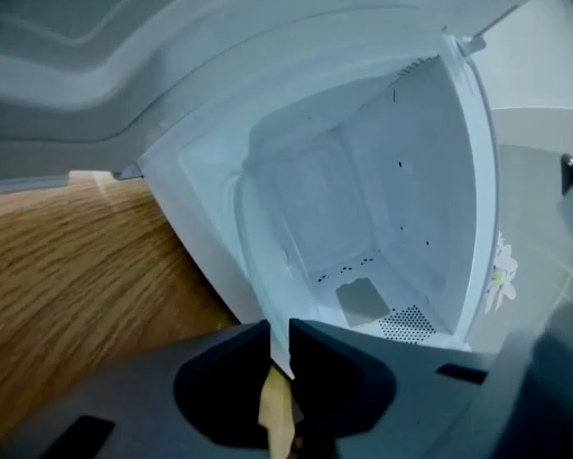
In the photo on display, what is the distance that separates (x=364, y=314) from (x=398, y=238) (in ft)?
0.449

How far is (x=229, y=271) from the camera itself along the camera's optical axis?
0.369 feet

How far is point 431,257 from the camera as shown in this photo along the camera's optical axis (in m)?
0.186

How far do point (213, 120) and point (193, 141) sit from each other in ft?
0.054

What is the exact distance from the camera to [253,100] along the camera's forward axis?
7.1 cm

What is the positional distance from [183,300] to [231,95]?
0.121 m

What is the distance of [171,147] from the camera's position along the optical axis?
0.071 meters

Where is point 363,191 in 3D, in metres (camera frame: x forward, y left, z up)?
(0.303, -0.146, 0.072)

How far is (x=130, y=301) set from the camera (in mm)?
62

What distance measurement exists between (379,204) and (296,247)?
18.3cm

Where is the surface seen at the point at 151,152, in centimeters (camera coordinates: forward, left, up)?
(6.7, 6.7, 4.0)

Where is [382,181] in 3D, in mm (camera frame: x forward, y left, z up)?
(241, -149, 75)

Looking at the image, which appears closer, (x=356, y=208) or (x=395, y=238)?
(x=395, y=238)

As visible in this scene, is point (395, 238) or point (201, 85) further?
point (395, 238)

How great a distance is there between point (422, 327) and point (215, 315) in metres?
0.246

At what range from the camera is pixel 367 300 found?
0.251m

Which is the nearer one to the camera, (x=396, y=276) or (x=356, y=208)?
(x=396, y=276)

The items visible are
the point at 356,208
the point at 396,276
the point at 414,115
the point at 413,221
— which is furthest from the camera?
the point at 356,208

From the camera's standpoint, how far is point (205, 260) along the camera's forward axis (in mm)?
97

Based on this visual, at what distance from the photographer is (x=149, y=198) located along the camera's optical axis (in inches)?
3.96

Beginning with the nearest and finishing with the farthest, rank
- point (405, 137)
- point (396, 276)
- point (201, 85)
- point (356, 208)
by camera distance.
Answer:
1. point (201, 85)
2. point (405, 137)
3. point (396, 276)
4. point (356, 208)

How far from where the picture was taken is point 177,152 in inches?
2.95

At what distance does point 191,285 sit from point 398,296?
27.9cm
